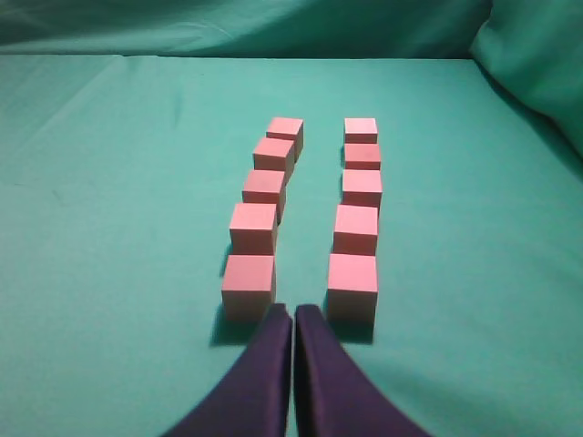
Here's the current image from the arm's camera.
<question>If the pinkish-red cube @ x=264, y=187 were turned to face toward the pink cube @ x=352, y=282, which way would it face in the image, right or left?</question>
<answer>right</answer>
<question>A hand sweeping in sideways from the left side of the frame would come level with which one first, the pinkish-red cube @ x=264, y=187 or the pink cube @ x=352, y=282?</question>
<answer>the pinkish-red cube</answer>
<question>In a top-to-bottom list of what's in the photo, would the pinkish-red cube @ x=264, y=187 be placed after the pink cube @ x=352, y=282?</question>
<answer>no</answer>
